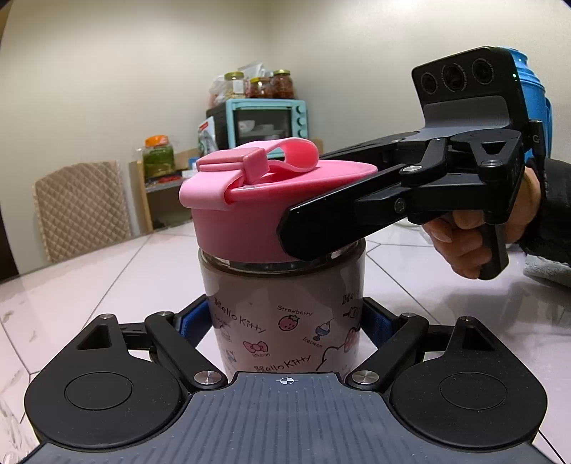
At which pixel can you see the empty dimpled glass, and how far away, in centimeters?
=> This image doesn't seem to have an empty dimpled glass in it.
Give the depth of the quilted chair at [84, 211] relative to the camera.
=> 85.2 centimeters
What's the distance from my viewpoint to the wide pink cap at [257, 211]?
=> 8.7 centimeters
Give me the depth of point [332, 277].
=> 9.7 centimeters
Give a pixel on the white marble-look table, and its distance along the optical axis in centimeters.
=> [89, 282], 31.1 centimeters
